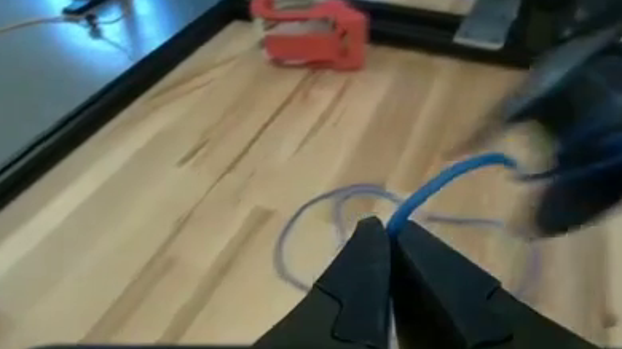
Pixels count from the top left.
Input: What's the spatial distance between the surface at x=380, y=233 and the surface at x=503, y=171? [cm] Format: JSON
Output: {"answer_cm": 36.1}
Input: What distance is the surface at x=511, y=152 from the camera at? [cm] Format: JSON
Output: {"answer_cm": 44.4}
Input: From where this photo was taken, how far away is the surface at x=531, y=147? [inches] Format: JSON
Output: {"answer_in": 17.5}
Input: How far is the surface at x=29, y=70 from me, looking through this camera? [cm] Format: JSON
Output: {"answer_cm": 226.0}
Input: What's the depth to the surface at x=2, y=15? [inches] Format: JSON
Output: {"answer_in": 106.6}
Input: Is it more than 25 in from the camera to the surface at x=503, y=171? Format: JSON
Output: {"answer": false}
